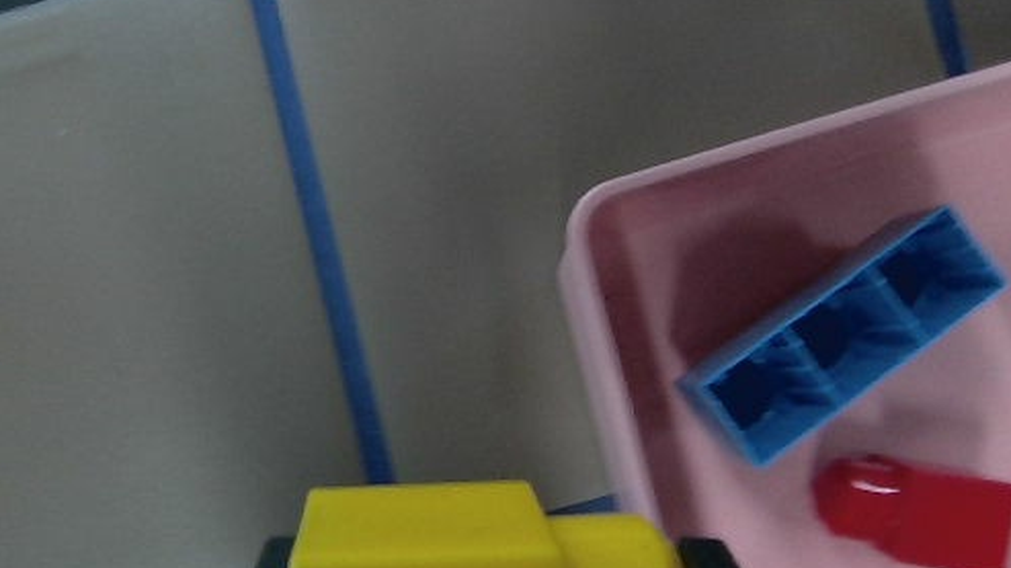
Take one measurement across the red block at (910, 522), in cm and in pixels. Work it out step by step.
True span ≈ 3.2 cm
Endpoints: (903, 561), (922, 467)
Span in the image = sqrt((922 - 903)^2 + (561 - 467)^2) = 96 px
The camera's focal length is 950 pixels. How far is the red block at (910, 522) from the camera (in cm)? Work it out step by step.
Depth = focal length * true span / span in the image = 950 * 3.2 / 96 = 31.7 cm
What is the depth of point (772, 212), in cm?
35.3
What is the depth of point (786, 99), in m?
0.36
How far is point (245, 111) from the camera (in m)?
0.36
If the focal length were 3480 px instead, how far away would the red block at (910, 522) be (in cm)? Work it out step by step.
Depth = focal length * true span / span in the image = 3480 * 3.2 / 96 = 116.0 cm
